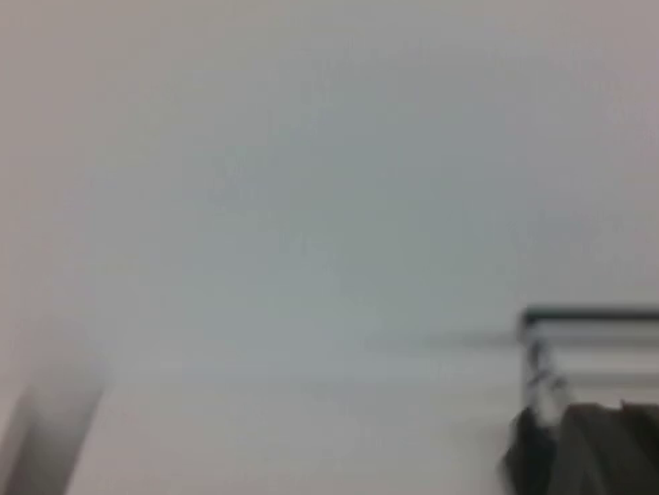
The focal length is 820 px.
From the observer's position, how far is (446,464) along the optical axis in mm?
575

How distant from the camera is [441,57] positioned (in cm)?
50.6

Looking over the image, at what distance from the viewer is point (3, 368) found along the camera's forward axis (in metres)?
0.632

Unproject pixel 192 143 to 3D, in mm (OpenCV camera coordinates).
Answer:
(-89, -67, 531)

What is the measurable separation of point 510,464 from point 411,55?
27.8cm

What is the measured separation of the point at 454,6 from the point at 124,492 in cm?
37.4

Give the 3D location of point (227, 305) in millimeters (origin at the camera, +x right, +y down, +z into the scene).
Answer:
(-76, 43, 601)

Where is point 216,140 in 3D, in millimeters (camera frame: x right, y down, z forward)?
(-73, -69, 530)

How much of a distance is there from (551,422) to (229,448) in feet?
0.744

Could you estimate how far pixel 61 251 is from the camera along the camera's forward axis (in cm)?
57.4

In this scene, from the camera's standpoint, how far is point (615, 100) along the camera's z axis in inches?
20.57

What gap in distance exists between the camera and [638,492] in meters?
0.086

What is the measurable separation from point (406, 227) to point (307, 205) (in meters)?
0.070

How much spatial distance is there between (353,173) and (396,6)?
11.0 cm

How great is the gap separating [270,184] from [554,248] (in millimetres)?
203

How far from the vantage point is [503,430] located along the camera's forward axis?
0.608m

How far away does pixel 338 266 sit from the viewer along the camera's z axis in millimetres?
584

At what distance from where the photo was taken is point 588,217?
0.565 m
